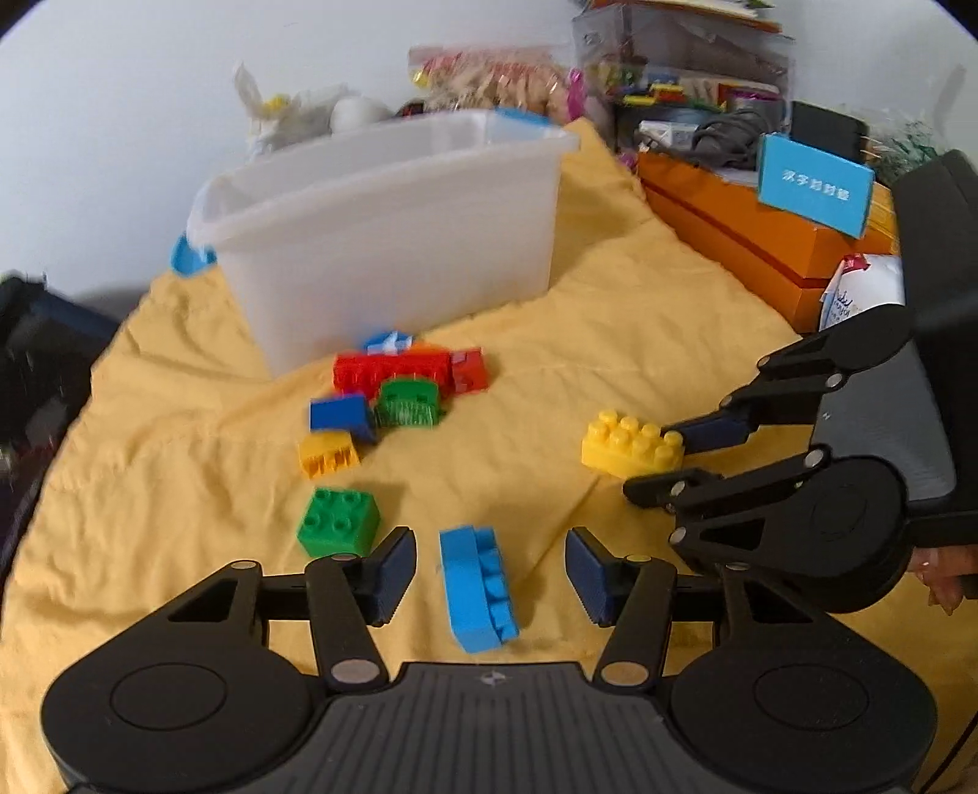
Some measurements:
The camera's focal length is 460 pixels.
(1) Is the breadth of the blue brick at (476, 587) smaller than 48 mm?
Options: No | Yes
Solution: Yes
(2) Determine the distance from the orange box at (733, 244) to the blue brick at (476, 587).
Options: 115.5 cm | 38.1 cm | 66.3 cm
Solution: 38.1 cm
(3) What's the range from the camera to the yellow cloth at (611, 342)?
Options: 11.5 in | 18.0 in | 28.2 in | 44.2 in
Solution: 11.5 in
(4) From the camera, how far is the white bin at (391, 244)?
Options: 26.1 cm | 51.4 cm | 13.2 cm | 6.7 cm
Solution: 26.1 cm
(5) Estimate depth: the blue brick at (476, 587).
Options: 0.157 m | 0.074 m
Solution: 0.157 m
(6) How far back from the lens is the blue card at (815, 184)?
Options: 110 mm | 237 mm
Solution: 237 mm
